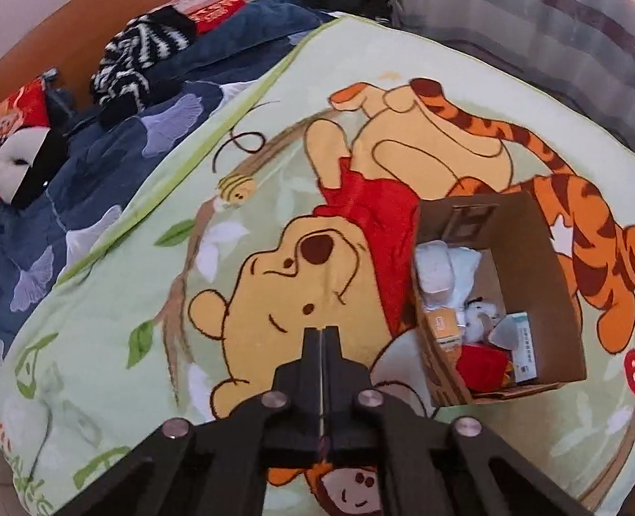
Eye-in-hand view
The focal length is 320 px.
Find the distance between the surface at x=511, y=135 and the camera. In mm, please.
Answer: 559 mm.
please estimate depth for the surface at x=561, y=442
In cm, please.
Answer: 32.1 cm.
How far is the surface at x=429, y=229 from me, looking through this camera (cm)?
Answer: 37.7 cm.
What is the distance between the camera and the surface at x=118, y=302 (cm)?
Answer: 48.8 cm.
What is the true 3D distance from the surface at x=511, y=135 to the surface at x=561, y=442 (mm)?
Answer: 607 mm.
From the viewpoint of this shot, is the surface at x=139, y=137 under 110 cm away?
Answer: Yes.
